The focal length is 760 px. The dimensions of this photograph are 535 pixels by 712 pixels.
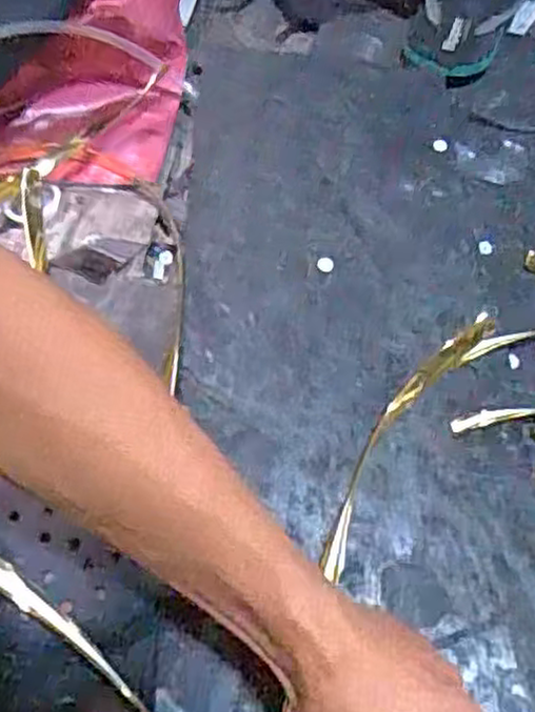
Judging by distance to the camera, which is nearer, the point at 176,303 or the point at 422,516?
the point at 422,516

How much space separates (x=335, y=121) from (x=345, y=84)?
40 millimetres

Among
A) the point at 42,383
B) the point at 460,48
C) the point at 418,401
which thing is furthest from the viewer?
the point at 460,48

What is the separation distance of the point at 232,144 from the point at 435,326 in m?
0.240

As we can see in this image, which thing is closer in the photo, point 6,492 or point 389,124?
point 6,492

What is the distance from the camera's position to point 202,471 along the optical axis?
0.342 meters

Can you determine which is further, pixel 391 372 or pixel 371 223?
pixel 371 223

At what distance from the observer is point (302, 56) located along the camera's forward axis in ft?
2.227

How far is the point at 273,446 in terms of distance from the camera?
1.747 feet

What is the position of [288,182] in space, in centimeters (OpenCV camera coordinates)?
(1.7, -14.6, 62.4)

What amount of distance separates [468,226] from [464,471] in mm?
203

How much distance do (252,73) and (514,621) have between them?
1.584 ft

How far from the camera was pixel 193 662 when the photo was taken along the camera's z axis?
1.576 ft

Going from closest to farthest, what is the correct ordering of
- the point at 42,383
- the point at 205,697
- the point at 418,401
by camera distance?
the point at 42,383, the point at 205,697, the point at 418,401

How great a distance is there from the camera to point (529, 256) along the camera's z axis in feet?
1.971

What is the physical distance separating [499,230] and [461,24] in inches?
9.02

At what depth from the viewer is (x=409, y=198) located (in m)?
0.621

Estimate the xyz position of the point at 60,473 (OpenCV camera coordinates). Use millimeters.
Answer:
(-85, 47, 323)

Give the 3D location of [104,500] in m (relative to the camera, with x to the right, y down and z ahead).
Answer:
(-0.068, 0.059, 0.330)

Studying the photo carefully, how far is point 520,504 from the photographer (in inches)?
20.24

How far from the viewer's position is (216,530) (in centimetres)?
34.1

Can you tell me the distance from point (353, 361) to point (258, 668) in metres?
0.204

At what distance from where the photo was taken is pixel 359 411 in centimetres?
53.7
